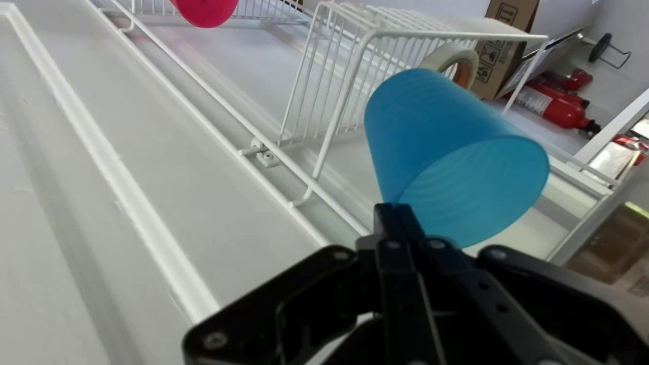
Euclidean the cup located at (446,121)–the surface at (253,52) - 39 cm
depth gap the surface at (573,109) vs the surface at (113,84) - 89 cm
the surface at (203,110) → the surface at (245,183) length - 10 cm
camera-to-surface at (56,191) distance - 23 cm
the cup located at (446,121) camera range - 16 cm
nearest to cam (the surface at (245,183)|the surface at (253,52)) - The surface at (245,183)
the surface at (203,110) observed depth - 33 cm
